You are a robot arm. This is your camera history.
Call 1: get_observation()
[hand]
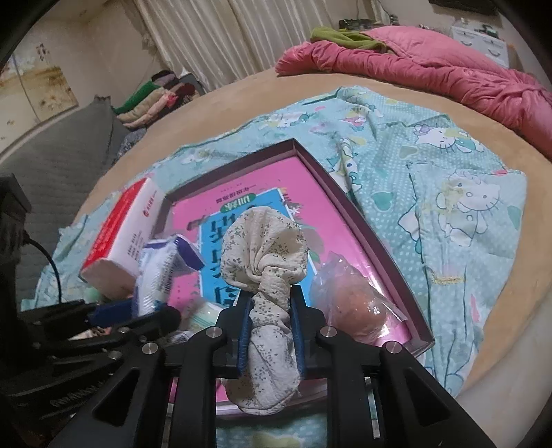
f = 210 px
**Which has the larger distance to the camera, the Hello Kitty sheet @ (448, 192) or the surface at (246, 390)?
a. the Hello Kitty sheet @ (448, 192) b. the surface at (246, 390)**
a

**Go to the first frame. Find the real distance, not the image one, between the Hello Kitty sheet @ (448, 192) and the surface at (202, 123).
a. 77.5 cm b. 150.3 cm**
a

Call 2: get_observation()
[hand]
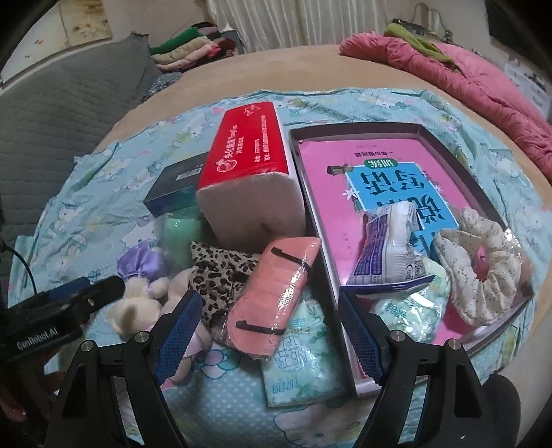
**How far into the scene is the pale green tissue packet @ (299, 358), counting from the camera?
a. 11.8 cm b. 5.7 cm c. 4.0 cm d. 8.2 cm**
a

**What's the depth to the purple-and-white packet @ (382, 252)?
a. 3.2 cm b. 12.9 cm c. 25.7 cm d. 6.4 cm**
b

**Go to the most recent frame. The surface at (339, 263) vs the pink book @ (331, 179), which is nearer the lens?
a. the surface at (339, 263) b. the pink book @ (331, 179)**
a

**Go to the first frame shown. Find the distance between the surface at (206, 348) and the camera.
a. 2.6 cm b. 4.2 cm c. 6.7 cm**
c

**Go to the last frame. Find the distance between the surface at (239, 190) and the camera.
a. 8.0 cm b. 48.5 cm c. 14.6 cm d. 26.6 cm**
c

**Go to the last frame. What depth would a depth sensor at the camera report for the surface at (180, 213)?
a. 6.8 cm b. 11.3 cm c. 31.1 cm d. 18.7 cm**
d

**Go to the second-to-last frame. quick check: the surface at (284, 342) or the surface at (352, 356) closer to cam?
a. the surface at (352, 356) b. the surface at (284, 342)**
a

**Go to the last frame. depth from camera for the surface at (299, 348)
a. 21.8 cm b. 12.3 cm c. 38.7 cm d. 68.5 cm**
b

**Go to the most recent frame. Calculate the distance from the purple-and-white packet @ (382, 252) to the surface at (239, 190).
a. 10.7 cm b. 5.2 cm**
a

